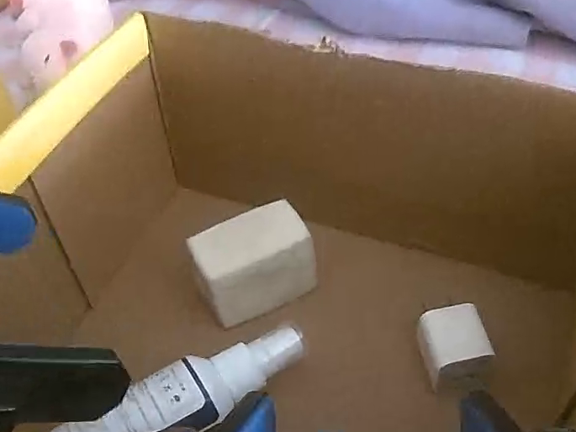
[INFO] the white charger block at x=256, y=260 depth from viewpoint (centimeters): 27.4
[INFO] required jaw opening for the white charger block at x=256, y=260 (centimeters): 5.4
